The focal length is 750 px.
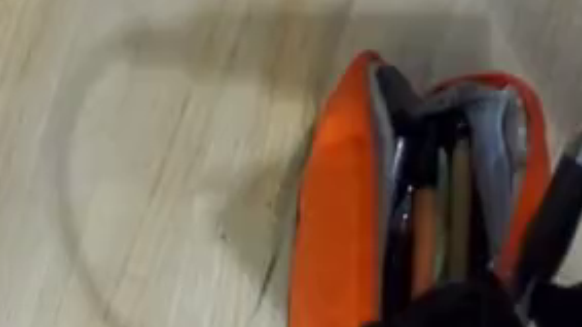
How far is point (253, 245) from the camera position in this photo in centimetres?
36.5

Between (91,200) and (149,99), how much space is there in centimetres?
5.6

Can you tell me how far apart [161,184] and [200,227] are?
28 mm

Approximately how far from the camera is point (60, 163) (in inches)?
14.58

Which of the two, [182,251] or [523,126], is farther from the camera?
[182,251]

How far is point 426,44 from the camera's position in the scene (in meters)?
0.364

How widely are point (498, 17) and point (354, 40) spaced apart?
0.070 meters

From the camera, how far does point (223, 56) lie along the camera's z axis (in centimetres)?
36.8

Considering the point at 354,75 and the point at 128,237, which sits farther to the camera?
the point at 128,237

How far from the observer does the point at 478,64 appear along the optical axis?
0.362 meters

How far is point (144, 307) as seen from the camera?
36.7 cm

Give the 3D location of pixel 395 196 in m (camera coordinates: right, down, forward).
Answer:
(0.047, 0.015, 0.329)

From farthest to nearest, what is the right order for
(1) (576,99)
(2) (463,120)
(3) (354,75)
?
(1) (576,99) > (2) (463,120) > (3) (354,75)

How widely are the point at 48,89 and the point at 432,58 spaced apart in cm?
18.5

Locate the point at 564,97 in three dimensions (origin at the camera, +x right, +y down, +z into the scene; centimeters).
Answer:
(13.3, -3.2, 36.0)

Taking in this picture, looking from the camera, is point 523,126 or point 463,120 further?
point 463,120

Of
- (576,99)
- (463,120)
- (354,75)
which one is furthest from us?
(576,99)

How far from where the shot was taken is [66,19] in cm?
37.2

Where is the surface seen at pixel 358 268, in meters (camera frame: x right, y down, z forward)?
(0.025, 0.038, 0.270)

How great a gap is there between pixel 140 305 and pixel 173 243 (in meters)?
0.035

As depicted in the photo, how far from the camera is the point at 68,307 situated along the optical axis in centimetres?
36.9

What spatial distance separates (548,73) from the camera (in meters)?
0.361

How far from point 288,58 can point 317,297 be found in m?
0.126
